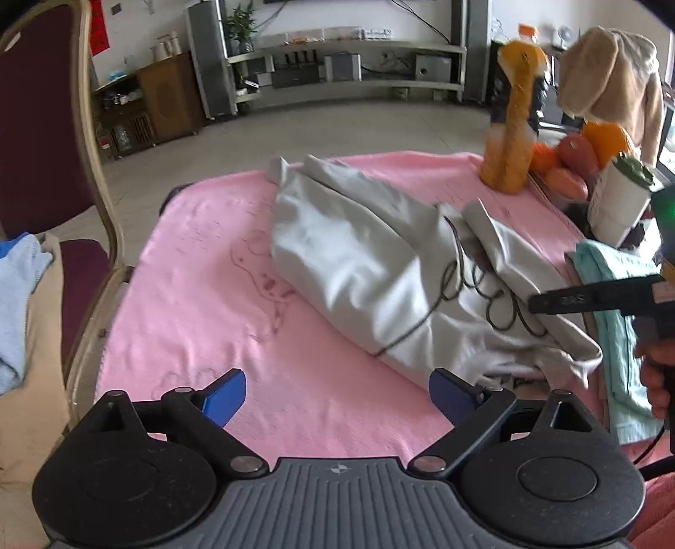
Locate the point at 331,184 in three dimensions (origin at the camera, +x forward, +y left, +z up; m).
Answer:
(0.484, 0.019, 0.185)

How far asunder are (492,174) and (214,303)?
0.471 m

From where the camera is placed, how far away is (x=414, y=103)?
1.853 m

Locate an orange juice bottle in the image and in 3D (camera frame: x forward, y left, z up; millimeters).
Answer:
(513, 127), at (372, -257, 261)

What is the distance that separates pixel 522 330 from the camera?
0.295m

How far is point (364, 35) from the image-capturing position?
1.527 m

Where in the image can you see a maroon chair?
[47, 127]

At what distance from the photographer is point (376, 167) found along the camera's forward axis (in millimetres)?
508

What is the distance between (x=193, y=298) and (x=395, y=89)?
218.4 cm

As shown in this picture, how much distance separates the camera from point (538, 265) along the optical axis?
0.318m

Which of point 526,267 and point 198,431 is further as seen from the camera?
point 526,267

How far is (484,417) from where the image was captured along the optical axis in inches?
3.13

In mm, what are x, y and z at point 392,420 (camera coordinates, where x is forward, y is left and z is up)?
(259, -43, -106)

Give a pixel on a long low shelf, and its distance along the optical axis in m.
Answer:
(350, 84), 1.708 m

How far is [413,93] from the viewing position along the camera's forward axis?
187.5cm

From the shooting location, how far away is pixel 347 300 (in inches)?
12.92

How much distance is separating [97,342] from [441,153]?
1.531 meters

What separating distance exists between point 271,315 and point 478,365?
0.223 metres

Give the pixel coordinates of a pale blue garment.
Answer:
(17, 304)

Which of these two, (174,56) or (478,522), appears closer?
(478,522)

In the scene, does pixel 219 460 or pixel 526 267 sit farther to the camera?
pixel 526 267

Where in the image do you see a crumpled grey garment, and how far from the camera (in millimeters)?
(371,275), 363 millimeters
